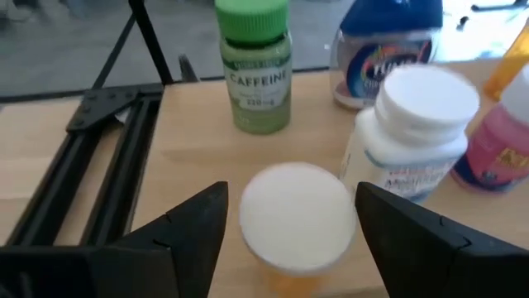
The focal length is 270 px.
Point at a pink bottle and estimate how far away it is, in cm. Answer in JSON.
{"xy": [500, 141], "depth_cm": 14.4}
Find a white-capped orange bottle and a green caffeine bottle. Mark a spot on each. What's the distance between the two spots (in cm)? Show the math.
White-capped orange bottle: pixel (297, 217), depth ≈ 10.1 cm
Green caffeine bottle: pixel (255, 61), depth ≈ 15.9 cm
Difference across the image ≈ 8.0 cm
Depth difference = 15.9 − 10.1 = 5.8 cm
Straight-line distance = √(difference across the image² + depth difference²) = √(8.0² + 5.8²) = 9.9 cm
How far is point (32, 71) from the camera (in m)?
1.964
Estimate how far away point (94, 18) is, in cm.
246.8
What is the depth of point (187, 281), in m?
0.071
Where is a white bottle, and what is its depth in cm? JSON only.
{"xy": [413, 132], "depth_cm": 11.2}
